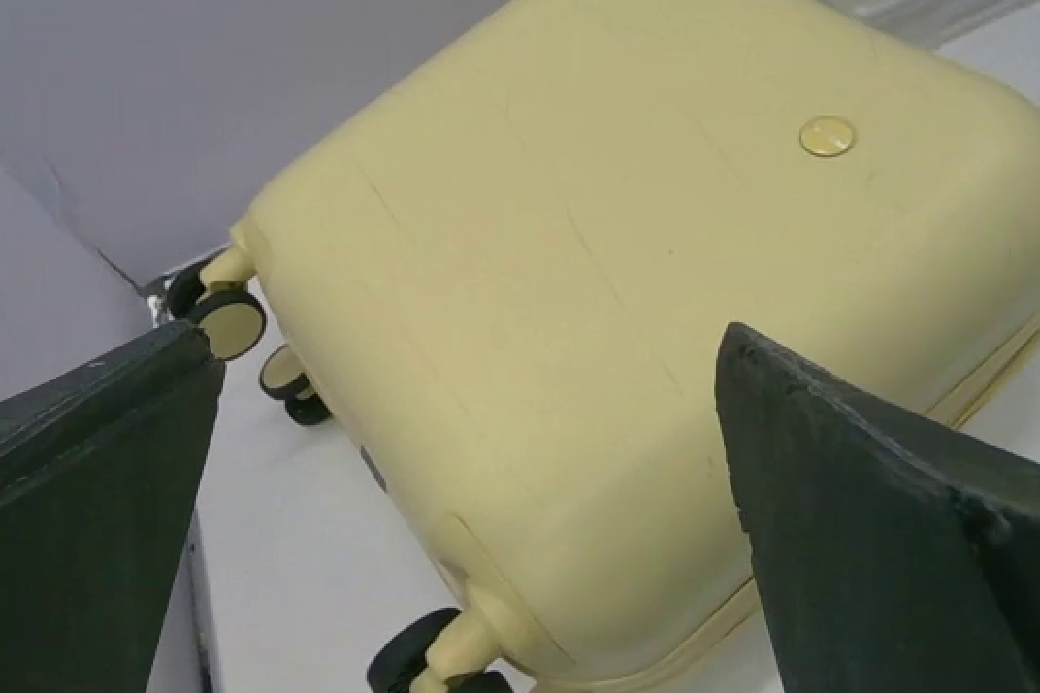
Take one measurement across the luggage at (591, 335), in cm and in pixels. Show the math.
True size ≈ 37.0 cm
Edge pixels: (388, 492), (948, 62)
Apparent size = √((948 - 388)² + (492 - 62)²) = 706 px
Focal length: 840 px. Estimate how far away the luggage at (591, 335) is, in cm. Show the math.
Depth = focal length × true size / apparent size = 840 × 37.0 / 706 = 44.0 cm
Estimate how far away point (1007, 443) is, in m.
0.539
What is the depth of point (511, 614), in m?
0.360
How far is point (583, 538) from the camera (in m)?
0.361
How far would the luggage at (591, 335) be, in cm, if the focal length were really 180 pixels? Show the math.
Depth = focal length × true size / apparent size = 180 × 37.0 / 706 = 9.4 cm
